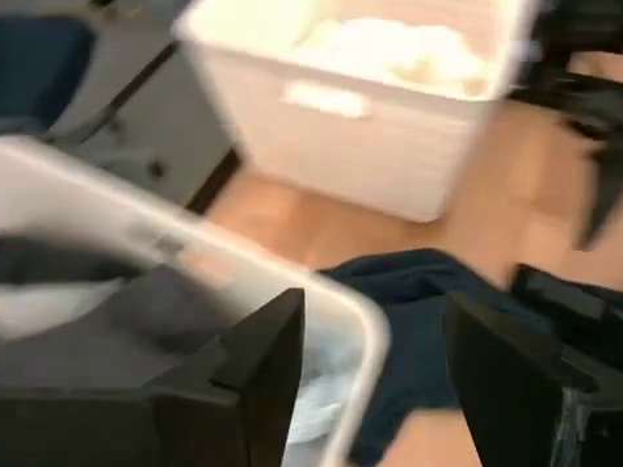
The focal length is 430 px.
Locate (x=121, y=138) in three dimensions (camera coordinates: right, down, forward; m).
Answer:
(-0.864, -0.432, 1.955)

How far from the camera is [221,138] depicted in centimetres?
192.4

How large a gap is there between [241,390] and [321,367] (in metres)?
0.225

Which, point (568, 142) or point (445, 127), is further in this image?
point (568, 142)

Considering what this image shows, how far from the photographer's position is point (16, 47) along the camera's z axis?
4.372 ft

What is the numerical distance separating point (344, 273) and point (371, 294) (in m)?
0.040

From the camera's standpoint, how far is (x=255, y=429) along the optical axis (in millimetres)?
66

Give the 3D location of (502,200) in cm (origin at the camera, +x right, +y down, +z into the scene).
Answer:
(24.4, -4.3, 53.4)

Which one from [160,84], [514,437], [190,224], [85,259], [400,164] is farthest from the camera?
[160,84]

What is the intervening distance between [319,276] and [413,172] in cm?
15.6

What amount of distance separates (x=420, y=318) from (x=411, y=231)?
0.378 ft

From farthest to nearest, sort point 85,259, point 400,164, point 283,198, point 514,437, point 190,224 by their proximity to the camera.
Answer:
point 283,198 → point 400,164 → point 85,259 → point 190,224 → point 514,437

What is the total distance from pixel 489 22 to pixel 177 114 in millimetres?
1710

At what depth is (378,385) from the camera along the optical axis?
415 millimetres

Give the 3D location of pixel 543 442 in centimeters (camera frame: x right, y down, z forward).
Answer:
(3.5, 3.1, 6.1)

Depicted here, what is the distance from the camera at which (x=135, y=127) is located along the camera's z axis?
78.38 inches

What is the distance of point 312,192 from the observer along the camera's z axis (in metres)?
0.558

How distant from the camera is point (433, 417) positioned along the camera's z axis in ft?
1.298

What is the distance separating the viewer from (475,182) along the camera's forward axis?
55.1 centimetres

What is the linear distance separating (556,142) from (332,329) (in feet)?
1.660

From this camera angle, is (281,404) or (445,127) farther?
(445,127)

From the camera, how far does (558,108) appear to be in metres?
0.616

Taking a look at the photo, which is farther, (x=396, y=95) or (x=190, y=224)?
(x=396, y=95)
